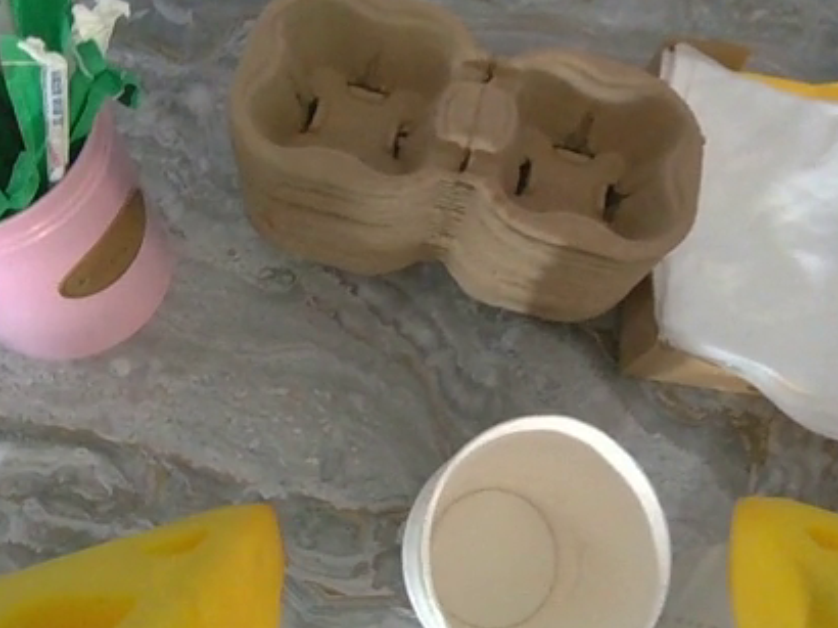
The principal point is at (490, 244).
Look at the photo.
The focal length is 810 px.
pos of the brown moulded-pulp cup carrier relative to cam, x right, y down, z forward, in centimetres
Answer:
(-4.6, -4.8, 39.3)
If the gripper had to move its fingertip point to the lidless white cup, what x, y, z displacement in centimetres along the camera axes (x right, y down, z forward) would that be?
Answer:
(2.0, 10.2, 27.8)
